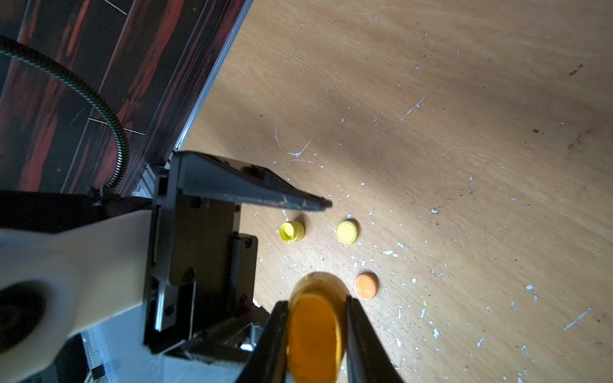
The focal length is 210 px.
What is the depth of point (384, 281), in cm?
30.5
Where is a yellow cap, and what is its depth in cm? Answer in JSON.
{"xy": [348, 226], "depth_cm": 32.8}
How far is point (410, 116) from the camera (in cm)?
30.9
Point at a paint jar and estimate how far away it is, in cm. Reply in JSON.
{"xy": [292, 229], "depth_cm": 35.1}
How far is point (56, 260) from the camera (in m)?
0.08
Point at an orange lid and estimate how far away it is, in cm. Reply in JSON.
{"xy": [365, 285], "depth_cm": 30.8}
